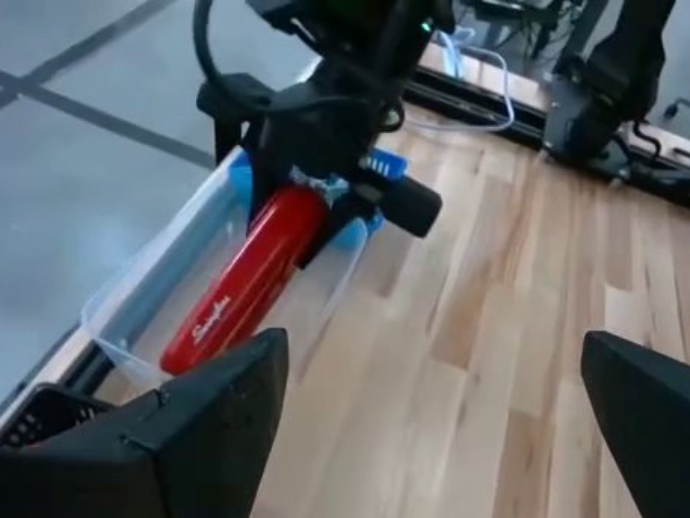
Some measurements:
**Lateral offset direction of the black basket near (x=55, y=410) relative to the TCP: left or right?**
left

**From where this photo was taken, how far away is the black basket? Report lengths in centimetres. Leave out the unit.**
32.2

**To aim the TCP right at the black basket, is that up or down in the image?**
down

